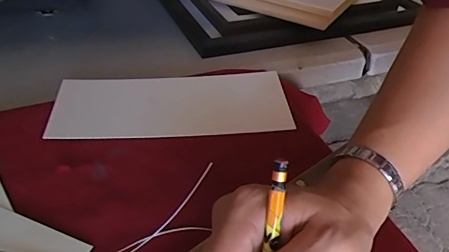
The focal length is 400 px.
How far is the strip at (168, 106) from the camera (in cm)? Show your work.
Edges: (51, 110), (287, 101)
Real size: about 22.7 cm
Apparent size = sqrt((287 - 51)^2 + (110 - 101)^2) = 236 px
Distance from the camera = focal length * real size / apparent size = 400 * 22.7 / 236 = 38.5 cm
